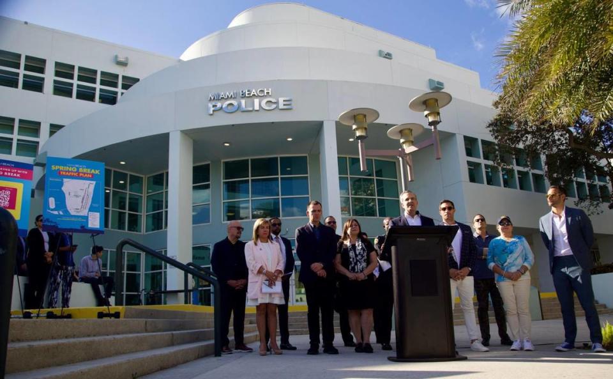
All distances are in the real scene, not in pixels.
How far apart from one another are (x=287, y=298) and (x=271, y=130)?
480 inches

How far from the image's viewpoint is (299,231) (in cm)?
631

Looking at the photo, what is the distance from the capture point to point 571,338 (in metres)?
5.45

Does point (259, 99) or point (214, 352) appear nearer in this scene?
point (214, 352)

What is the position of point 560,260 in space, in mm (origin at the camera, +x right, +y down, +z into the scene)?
(2938, 820, 5727)

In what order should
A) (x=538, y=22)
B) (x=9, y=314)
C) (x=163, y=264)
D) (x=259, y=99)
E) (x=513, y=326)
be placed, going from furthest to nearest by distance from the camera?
1. (x=163, y=264)
2. (x=259, y=99)
3. (x=538, y=22)
4. (x=513, y=326)
5. (x=9, y=314)

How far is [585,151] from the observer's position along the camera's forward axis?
18828mm

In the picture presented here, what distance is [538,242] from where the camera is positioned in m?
23.7

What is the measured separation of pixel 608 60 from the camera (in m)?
8.09

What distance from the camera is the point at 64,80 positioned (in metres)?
26.6

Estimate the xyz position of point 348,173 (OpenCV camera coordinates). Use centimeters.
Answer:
(190, -71, 2212)

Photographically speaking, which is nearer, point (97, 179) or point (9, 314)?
point (9, 314)

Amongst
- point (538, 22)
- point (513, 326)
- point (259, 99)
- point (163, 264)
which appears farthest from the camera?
point (163, 264)

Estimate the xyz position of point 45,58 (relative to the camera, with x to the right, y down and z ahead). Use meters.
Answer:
(-13.94, -6.99, 26.44)

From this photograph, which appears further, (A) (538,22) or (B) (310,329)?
(A) (538,22)

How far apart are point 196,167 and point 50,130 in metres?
8.42

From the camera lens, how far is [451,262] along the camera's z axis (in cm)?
597

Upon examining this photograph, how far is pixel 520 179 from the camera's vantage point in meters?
23.0

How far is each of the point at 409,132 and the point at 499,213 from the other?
12098 millimetres

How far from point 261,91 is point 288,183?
475cm

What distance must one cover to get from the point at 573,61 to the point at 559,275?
4012mm

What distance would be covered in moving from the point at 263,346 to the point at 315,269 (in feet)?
3.72

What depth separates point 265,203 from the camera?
70.0 feet
